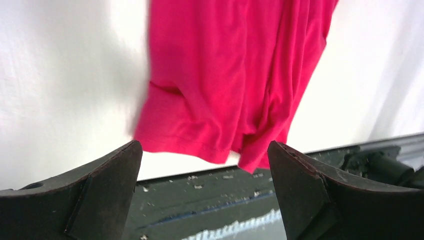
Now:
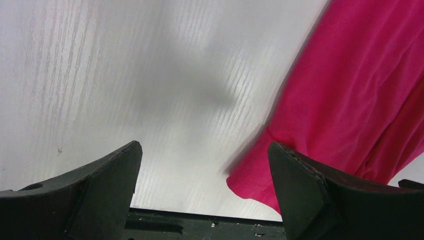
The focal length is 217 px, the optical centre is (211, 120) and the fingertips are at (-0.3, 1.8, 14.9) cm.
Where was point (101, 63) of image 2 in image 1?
out of view
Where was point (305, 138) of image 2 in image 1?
[192, 80]
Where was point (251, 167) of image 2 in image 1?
[149, 121]
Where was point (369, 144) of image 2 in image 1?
[263, 71]
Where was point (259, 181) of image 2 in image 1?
[161, 132]
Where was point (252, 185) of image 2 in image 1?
[157, 137]
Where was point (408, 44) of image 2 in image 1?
out of view
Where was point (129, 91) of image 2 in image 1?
out of view
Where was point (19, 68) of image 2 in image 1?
out of view
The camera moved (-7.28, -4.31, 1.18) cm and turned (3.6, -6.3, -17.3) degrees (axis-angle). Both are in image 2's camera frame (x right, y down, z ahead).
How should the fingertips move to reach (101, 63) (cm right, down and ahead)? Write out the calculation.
Same point in image 1: out of view, so can't triangulate
Estimated depth: about 14.4 cm
Right of the camera = (x - centre x) * depth / focal length = (101 - 211) * 14.4 / 217 = -7.3 cm
Down from the camera = (y - centre y) * depth / focal length = (63 - 120) * 14.4 / 217 = -3.8 cm
Offset = (right, down, depth) - fingertips = (-7.3, -3.8, 14.4) - (-0.3, 1.8, 14.9) = (-7.0, -5.6, -0.5) cm
Between the fingers? no
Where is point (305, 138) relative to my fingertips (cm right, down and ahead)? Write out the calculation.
Same point in image 1: (192, 80)
Lens distortion: small
With the camera's turn undone = (192, 80) rotated by (-3.6, 6.3, 17.3) degrees = (226, 94)
Parallax in x = 226 - 305 = -79 px
Pixels from centre = 226 - 211 = 15 px
Depth = (focal length * move right - pixels from centre * move ahead) / parallax = (217 * (-7.28) - 15 * 1.18) / (-79) = (-1579.76 - 17.7) / (-79) = -1597.46 / (-79) = 20.2 cm
Right of the camera = (x - centre x) * depth / focal length = (305 - 211) * 20.2 / 217 = 8.8 cm
Down from the camera = (y - centre y) * depth / focal length = (138 - 120) * 20.2 / 217 = 1.7 cm
Offset = (right, down, depth) - fingertips = (8.8, 1.7, 20.2) - (-0.3, 1.8, 14.9) = (9.1, -0.1, 5.3) cm
Between the fingers? no
